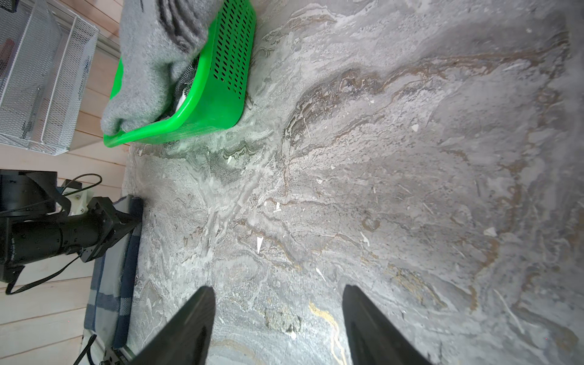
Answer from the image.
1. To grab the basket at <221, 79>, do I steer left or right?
left
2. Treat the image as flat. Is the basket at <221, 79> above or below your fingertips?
above
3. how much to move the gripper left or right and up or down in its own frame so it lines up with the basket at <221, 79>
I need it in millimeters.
left 84 millimeters and up 79 millimeters
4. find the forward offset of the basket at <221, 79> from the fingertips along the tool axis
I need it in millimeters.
232 millimeters
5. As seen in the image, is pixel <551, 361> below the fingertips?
yes
